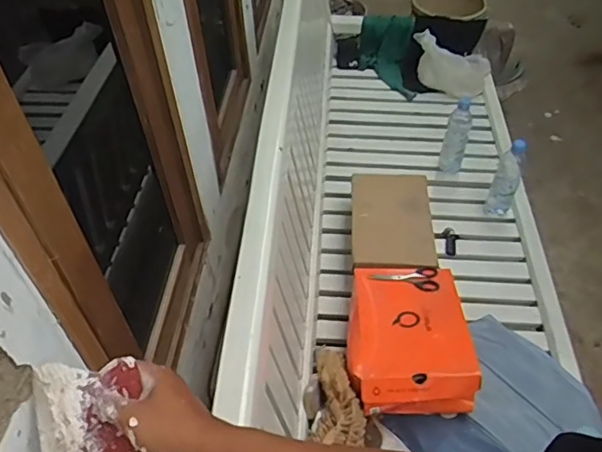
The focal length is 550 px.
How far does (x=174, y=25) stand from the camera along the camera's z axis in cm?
95.9

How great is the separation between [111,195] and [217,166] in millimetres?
285

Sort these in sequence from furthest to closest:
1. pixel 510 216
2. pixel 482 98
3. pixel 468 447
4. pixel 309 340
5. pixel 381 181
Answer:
pixel 482 98 → pixel 510 216 → pixel 381 181 → pixel 309 340 → pixel 468 447

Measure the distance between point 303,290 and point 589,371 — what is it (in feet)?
3.649

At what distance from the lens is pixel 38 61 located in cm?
207.9

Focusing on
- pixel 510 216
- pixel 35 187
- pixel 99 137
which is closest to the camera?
pixel 35 187

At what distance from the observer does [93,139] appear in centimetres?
119.2

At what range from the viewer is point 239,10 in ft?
5.097

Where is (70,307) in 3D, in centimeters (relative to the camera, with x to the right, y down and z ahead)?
(-26.0, 9.2, 63.4)

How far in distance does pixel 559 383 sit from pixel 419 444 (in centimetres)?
37.5

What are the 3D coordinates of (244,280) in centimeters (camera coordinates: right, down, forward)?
(-7.7, 7.6, 76.5)

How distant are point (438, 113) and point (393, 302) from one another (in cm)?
91.6

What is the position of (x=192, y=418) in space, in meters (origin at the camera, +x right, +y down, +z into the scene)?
(-0.097, 0.173, 0.497)

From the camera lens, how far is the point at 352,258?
135.4 cm

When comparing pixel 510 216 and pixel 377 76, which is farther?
pixel 377 76

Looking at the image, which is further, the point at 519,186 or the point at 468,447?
the point at 519,186

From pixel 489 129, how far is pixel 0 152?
1655 millimetres

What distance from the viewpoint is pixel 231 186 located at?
1446 mm

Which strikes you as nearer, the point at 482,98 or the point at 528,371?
the point at 528,371

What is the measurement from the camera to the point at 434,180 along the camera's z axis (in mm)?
1630

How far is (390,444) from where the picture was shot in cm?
101.1

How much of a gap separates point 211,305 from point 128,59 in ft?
2.115

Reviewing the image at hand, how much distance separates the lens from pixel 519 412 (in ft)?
3.499
